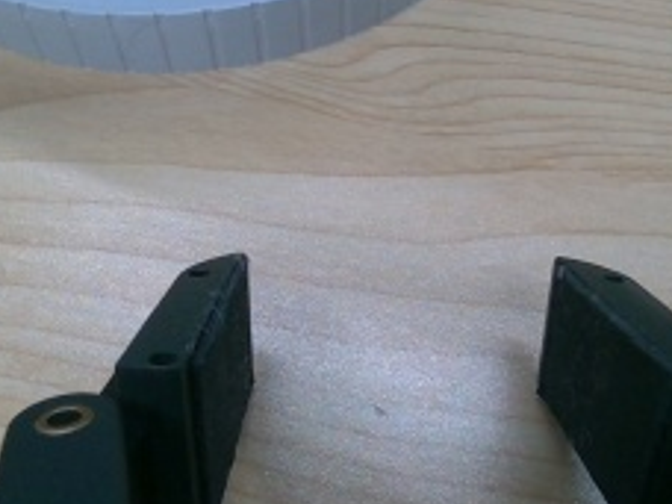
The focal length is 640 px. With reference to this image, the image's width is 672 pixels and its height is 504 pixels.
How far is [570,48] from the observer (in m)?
0.15

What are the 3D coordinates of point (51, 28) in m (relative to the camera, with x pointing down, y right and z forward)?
(-0.048, -0.061, 0.141)

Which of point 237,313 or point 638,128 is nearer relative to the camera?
point 237,313

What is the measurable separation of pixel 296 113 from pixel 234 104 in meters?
0.01

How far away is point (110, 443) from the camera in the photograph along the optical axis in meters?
0.06

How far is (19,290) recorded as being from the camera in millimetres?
117

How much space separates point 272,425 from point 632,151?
0.09 metres

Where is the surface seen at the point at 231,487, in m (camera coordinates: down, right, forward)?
(0.037, -0.016, 0.098)

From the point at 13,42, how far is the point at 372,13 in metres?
0.08

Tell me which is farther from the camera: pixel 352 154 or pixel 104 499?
pixel 352 154

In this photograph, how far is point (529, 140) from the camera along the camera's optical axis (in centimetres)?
13.6

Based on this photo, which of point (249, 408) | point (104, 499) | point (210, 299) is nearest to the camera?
point (104, 499)

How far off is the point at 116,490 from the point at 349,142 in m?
0.10

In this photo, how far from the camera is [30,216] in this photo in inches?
4.96

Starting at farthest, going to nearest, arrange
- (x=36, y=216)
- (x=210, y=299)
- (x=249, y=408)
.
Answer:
(x=36, y=216) → (x=249, y=408) → (x=210, y=299)

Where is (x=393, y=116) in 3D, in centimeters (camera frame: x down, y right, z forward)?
(-2.9, 1.2, 14.0)

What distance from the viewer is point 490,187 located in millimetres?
129

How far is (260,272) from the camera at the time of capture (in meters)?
0.12

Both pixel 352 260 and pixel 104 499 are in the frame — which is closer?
pixel 104 499

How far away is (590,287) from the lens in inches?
3.32

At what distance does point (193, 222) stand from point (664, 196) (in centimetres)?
9.4

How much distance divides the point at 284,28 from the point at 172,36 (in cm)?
2.4

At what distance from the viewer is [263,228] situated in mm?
124
